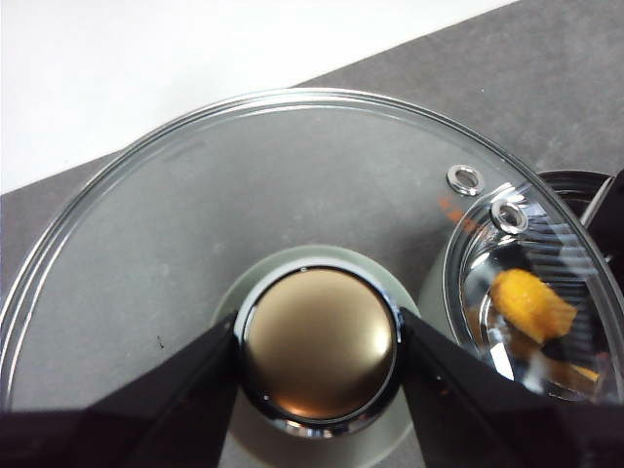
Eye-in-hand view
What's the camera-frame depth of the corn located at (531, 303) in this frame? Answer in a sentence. That's 36.3 centimeters.
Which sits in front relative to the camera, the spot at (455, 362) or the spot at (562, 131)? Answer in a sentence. The spot at (455, 362) is the nearer one.
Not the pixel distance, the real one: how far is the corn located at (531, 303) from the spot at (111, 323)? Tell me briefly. Close to 42.9 centimeters.
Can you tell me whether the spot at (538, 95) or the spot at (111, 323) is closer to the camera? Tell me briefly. Closer: the spot at (111, 323)
